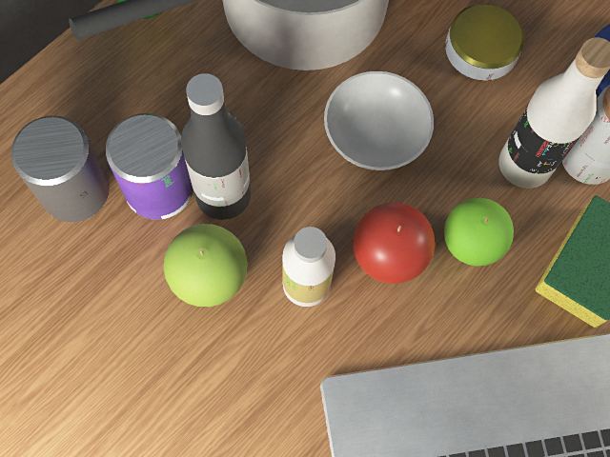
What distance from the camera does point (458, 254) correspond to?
33.87 inches

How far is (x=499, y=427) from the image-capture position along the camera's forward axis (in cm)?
82.8

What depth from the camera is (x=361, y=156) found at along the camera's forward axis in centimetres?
92.7

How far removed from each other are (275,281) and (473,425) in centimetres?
24.5

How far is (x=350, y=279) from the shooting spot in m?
0.887

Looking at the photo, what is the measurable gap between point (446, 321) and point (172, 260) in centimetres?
28.7

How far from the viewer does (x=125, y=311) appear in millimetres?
870

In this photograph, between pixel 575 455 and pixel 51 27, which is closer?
pixel 575 455

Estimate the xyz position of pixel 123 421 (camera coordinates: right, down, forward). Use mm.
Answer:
(-179, 190, 833)

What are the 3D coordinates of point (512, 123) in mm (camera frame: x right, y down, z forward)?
(234, -119, 953)

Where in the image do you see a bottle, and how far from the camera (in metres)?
[215,150], 0.760 metres

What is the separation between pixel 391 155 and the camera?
93.0cm

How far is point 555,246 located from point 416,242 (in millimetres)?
177

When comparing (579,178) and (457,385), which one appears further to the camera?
(579,178)

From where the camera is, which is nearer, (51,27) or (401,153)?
(401,153)

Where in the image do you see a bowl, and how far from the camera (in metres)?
(378,120), 0.946 metres

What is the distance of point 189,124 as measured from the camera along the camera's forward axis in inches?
29.80

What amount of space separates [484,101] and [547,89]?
6.90 inches

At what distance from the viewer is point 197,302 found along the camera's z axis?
0.827 metres
